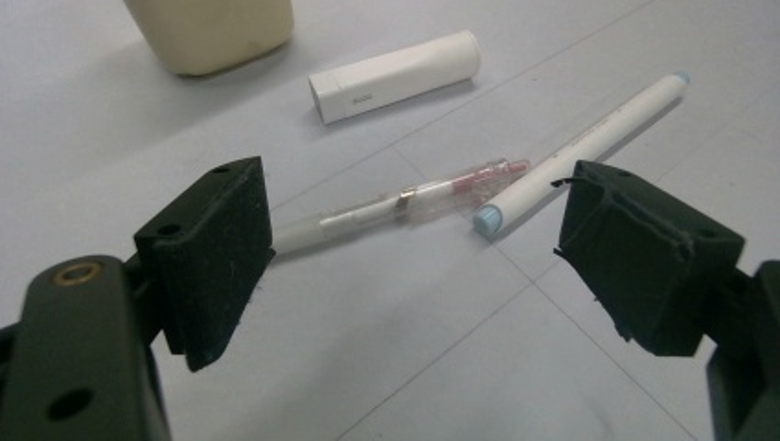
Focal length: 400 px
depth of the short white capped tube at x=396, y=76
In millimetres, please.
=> 198 millimetres
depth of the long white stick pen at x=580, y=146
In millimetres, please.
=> 179 millimetres
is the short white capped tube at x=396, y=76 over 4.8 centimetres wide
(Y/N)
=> N
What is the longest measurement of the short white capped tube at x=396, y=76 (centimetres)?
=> 9 centimetres
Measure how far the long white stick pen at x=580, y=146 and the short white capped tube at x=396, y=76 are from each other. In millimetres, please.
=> 93 millimetres
